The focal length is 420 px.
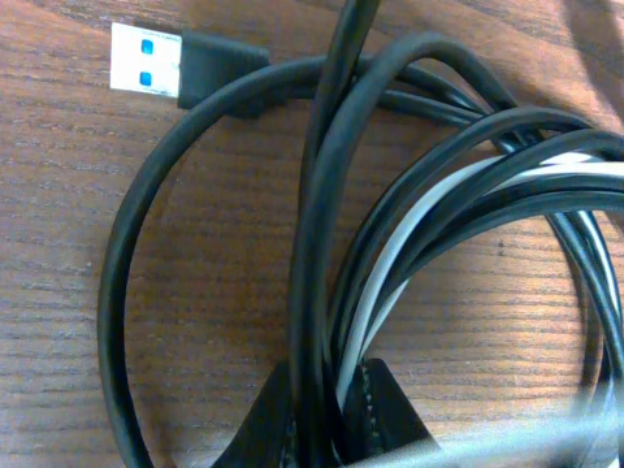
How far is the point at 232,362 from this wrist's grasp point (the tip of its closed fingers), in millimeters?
23

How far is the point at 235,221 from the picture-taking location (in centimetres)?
9.8

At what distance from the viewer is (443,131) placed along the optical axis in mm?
105

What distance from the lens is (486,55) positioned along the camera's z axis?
4.29 inches

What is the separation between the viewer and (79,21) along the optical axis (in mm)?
90

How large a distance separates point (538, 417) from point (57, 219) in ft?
0.434

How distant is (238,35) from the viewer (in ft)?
0.317

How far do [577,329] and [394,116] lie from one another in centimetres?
8.1

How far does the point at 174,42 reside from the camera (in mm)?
93

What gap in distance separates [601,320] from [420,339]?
0.054 metres

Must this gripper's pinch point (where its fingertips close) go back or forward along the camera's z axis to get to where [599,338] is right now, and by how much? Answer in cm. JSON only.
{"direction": "forward", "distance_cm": 2.3}

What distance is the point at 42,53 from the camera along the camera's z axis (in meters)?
0.089

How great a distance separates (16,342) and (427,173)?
95 millimetres

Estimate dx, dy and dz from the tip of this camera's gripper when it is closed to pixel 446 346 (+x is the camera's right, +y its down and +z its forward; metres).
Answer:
(0.032, -0.004, 0.015)

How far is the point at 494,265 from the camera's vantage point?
112 mm

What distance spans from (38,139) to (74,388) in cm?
5.3

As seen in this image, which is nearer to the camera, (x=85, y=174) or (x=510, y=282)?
(x=85, y=174)

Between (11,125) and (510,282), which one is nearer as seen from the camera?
(11,125)

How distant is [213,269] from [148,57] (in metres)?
0.048

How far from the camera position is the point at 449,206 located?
9.3 centimetres

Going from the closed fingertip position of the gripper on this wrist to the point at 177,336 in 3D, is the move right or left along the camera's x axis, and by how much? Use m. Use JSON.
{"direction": "left", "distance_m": 0.034}

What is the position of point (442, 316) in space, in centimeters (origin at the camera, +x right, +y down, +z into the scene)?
(3.4, 2.2, 10.9)

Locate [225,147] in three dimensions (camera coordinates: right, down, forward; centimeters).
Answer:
(-2.0, -2.0, 9.7)

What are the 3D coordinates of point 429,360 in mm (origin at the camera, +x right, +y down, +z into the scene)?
(31, 33, 109)
